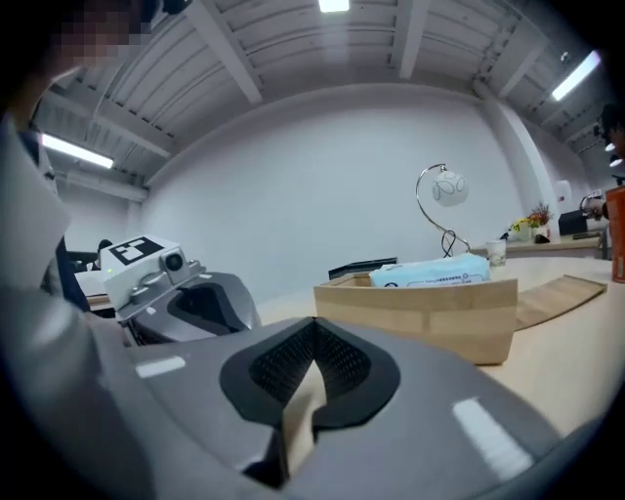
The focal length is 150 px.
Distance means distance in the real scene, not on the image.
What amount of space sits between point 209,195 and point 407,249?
2112 mm

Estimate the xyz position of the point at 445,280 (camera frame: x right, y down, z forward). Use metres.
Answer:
(0.132, 0.033, 0.118)

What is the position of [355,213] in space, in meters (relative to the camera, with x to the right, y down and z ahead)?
(0.331, -0.276, 1.149)

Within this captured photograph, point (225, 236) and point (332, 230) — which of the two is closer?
point (332, 230)

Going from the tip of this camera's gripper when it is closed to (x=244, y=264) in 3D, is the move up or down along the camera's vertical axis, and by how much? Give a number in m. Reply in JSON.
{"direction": "down", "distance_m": 0.109}

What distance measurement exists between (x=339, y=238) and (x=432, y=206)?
87.0 cm

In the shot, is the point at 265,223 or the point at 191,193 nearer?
the point at 265,223

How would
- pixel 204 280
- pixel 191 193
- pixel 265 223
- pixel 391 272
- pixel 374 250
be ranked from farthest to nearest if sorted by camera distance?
pixel 191 193 > pixel 265 223 > pixel 374 250 > pixel 391 272 > pixel 204 280

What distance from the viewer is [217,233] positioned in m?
1.43

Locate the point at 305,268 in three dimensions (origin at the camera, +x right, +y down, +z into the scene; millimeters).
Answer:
(-82, 173, 1231)

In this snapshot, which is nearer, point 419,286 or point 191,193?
point 419,286

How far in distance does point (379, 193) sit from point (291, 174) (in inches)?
31.03

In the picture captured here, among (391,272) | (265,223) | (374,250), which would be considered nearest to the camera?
(391,272)

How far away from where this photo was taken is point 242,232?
4.442 ft

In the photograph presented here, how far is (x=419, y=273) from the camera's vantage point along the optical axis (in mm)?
140

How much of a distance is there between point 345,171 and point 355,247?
65.5 cm

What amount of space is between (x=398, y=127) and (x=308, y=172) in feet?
3.33

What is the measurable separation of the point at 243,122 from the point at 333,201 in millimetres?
1563

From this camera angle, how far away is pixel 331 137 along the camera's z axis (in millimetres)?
1188

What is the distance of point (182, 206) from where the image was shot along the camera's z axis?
5.195 ft

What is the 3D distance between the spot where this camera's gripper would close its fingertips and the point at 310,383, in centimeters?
9.3

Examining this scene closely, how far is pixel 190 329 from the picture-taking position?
0.210ft

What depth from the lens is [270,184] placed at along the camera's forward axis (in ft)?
4.24

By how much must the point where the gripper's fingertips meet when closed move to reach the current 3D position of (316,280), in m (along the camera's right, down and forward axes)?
(0.023, 0.225, 1.107)

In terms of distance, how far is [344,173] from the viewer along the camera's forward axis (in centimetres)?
116.5

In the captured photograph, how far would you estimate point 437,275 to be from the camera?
0.414 feet

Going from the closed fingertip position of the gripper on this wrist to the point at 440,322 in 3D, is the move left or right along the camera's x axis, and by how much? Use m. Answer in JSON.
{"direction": "right", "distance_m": 0.123}
